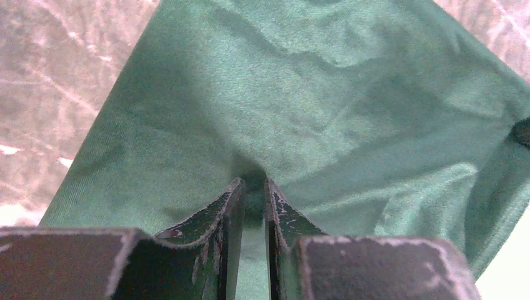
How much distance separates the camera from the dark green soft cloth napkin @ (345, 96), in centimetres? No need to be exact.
The camera is 15cm from the dark green soft cloth napkin.

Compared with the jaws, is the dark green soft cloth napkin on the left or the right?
Right, judging by the image.

